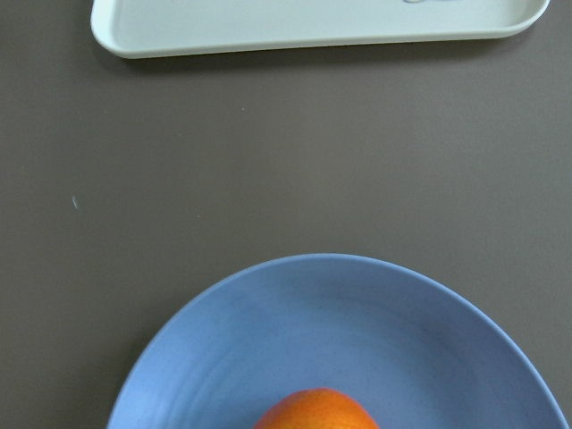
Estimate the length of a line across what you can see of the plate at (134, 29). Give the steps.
Physical size ≈ 28.9 cm
Edge pixels: (92, 29), (525, 29)
Size in pixels = 525 - 92 = 433 px
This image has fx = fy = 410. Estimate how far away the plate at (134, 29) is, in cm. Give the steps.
Depth = focal length * physical size / size in pixels = 410 * 28.9 / 433 = 27.4 cm
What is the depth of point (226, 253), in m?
0.255
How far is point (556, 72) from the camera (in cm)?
25.7
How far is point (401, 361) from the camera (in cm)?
22.4
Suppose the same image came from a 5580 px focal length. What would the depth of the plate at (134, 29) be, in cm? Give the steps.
Depth = focal length * physical size / size in pixels = 5580 * 28.9 / 433 = 372.4 cm
